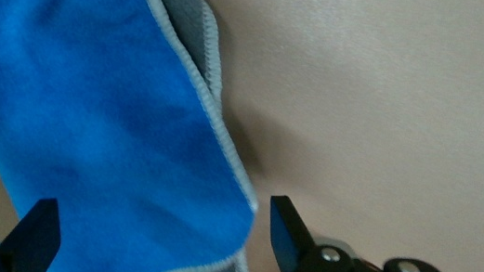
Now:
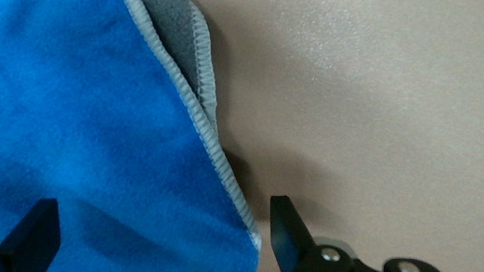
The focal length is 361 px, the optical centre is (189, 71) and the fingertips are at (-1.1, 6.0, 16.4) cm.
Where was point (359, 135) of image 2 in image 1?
[340, 113]
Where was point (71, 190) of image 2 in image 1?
[94, 159]
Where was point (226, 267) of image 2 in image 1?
[225, 225]
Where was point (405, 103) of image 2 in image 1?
[380, 87]
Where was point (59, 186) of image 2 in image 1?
[84, 155]
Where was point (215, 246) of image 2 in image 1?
[217, 207]
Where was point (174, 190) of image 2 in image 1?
[184, 160]
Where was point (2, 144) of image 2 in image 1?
[33, 119]
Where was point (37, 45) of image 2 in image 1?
[64, 33]
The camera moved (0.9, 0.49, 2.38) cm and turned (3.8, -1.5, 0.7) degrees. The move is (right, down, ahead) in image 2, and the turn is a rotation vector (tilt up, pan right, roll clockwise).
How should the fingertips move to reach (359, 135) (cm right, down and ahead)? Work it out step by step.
Match in image 1: (340, 113)
Lens distortion: small
Corrected for the turn = (340, 113) rotated by (-3.8, 1.5, -0.7) degrees = (353, 136)
Disparity in x = 353 - 359 = -6 px, too small to triangulate
Estimated depth: about 14.8 cm
Right of the camera = (x - centre x) * depth / focal length = (359 - 189) * 14.8 / 361 = 7.0 cm
Down from the camera = (y - centre y) * depth / focal length = (135 - 71) * 14.8 / 361 = 2.6 cm
Offset = (right, down, depth) - fingertips = (7.0, 2.6, 14.8) - (-1.1, 6.0, 16.4) = (8.1, -3.4, -1.6) cm
Between the fingers? no
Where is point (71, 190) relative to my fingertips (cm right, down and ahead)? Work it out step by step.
Match in image 1: (94, 159)
Lens distortion: small
Corrected for the turn = (94, 159) rotated by (-3.8, 1.5, -0.7) degrees = (104, 185)
Disparity in x = 104 - 71 = 33 px
Pixels from centre = 104 - 189 = -85 px
Depth = (focal length * move right - pixels from centre * move ahead) / disparity = (361 * 0.9 - (-85) * 2.38) / 33 = (324.9 - (-202.3)) / 33 = 527.2 / 33 = 16.0 cm
Right of the camera = (x - centre x) * depth / focal length = (71 - 189) * 16.0 / 361 = -5.2 cm
Down from the camera = (y - centre y) * depth / focal length = (190 - 71) * 16.0 / 361 = 5.3 cm
Offset = (right, down, depth) - fingertips = (-5.2, 5.3, 16.0) - (-1.1, 6.0, 16.4) = (-4.1, -0.7, -0.4) cm
Between the fingers? maybe
